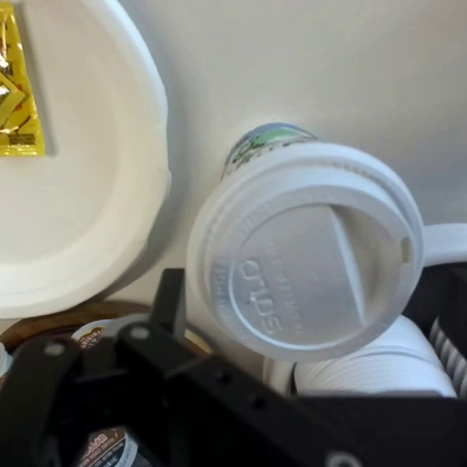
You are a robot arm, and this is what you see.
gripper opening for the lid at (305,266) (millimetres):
81
